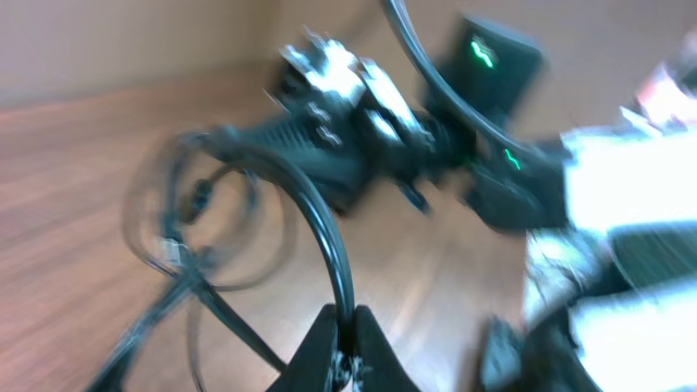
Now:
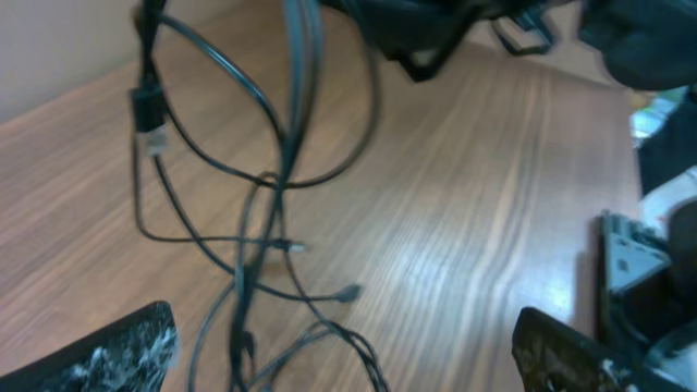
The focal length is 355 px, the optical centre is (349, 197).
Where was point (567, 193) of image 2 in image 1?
[469, 295]
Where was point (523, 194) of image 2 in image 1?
[433, 289]
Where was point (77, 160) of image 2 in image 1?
[34, 172]
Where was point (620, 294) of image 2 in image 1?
[489, 388]
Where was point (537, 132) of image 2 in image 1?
[455, 238]
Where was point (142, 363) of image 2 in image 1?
on the gripper
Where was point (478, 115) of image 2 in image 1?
[410, 214]
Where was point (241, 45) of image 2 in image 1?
[221, 104]
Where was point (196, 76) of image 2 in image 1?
[172, 122]
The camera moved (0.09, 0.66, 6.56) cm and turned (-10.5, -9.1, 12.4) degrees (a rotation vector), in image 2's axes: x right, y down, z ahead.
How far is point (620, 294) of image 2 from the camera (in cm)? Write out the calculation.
Match in image 1: (489, 388)
Lens distortion: small
Corrected for the turn = (489, 388) rotated by (10.5, 9.1, -12.4) degrees = (578, 284)
Disparity in x = 578 - 620 = -42 px
Pixels from centre = 578 - 349 = 229 px
Depth = (focal length * move right - pixels from centre * move ahead) / disparity = (355 * 0.09 - 229 * 6.56) / (-42) = (31.95 - 1502.24) / (-42) = -1470.29 / (-42) = 35.0 cm
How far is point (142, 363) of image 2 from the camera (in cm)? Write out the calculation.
Match in image 1: it moves with the camera, so can't triangulate
Depth: about 8.1 cm
